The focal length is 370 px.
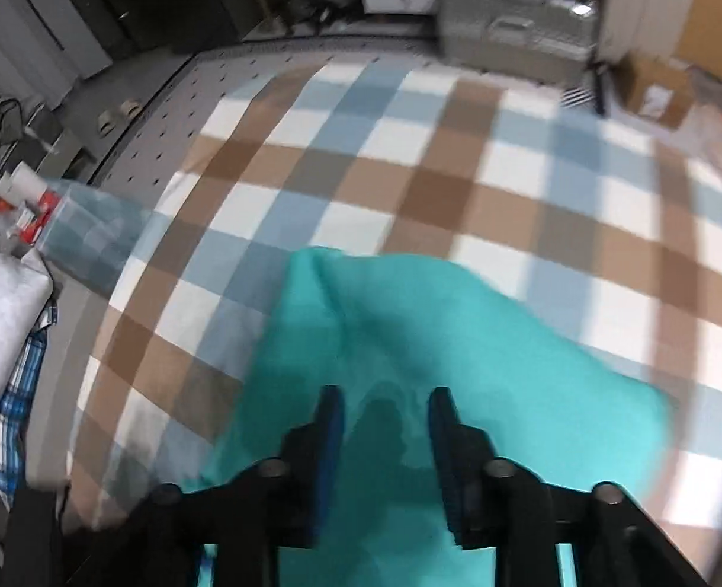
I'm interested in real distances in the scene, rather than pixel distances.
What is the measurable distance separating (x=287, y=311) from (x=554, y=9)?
39.42 inches

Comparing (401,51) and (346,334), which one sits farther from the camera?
(401,51)

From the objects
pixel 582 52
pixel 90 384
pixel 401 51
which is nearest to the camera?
pixel 90 384

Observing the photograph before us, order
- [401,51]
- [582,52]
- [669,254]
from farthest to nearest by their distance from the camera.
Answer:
[401,51], [582,52], [669,254]

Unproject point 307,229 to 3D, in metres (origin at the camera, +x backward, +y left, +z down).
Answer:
(-0.323, 0.049, -0.058)

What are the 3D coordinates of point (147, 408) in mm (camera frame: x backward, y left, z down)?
(-287, 201, 104)

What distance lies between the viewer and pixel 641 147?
0.958ft

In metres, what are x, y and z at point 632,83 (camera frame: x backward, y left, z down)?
(-0.722, -0.789, -0.634)

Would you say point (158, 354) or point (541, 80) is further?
point (541, 80)

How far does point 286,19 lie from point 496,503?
71.45 inches

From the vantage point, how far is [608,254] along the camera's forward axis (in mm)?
259

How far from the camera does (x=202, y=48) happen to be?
1.445m

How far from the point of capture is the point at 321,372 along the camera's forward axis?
242mm

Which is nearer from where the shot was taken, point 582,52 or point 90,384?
point 90,384

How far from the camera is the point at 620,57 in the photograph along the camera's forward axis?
2.531ft

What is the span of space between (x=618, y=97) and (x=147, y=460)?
4.668 ft

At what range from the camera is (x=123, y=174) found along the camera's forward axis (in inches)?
45.94

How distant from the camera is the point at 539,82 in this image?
0.871 meters

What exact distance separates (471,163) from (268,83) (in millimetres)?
308

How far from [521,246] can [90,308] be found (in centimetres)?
46.5

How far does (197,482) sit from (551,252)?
35.1 centimetres

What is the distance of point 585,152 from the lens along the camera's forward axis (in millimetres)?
303

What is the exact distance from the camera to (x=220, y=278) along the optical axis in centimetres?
32.0
